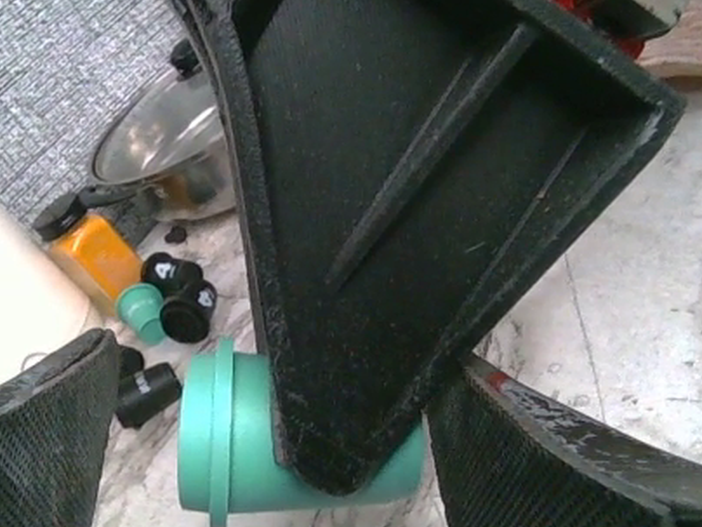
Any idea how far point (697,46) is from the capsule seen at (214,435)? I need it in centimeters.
40.0 cm.
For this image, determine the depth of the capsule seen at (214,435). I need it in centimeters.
11.6 cm.
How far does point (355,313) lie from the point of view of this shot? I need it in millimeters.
111 mm.
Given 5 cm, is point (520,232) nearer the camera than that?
No.
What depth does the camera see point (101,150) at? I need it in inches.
25.0 in.
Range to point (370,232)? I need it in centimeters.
10.7 cm.
